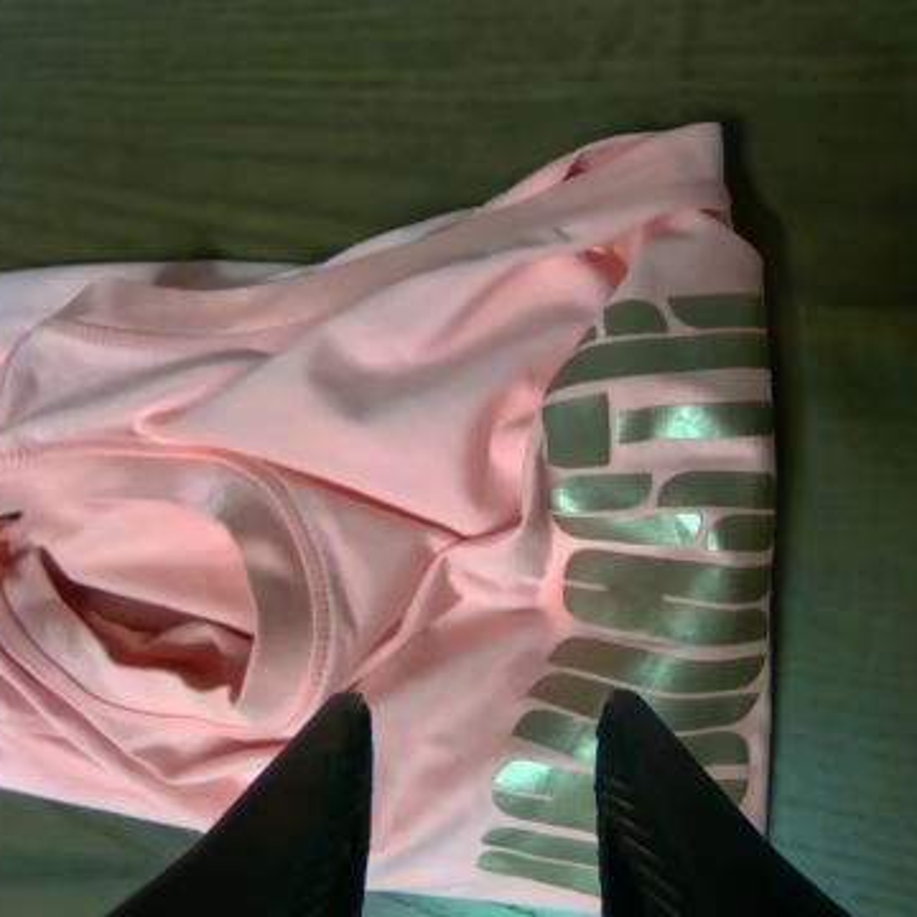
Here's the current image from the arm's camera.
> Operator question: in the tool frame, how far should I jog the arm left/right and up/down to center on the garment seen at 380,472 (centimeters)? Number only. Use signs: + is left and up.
(2.8, -2.5)
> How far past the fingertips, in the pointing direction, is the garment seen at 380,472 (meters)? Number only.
0.128
